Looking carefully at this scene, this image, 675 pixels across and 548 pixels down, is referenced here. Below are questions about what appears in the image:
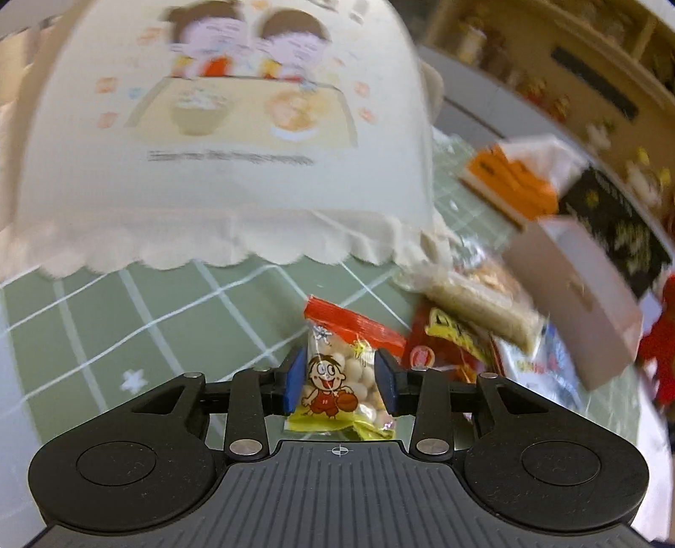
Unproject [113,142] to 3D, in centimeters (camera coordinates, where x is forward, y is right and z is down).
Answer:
(15.5, -14.5, -8.6)

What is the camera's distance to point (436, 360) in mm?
189

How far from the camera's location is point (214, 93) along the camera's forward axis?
176 millimetres

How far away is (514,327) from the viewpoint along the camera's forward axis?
0.209 m

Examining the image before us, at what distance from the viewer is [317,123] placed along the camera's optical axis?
216 mm

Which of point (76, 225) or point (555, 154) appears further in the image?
point (555, 154)

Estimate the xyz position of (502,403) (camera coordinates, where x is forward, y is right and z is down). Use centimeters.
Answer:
(7.3, 4.5, 3.5)

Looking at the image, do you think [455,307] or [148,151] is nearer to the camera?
[148,151]

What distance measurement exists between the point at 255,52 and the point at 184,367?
20.9 cm

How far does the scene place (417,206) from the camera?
0.907ft

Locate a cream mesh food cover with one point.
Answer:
[219,134]

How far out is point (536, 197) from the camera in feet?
1.294

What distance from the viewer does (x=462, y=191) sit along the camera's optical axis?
16.82 inches

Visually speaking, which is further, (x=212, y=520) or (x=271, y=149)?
(x=271, y=149)

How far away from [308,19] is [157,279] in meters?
0.219

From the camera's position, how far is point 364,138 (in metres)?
0.236

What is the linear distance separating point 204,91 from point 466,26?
1470mm

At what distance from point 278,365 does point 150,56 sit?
0.218 metres
